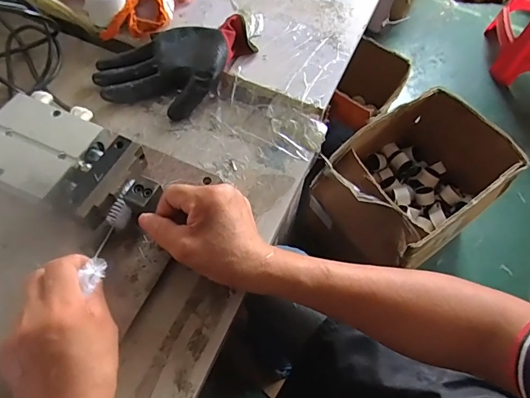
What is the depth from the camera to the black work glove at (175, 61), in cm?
51.5
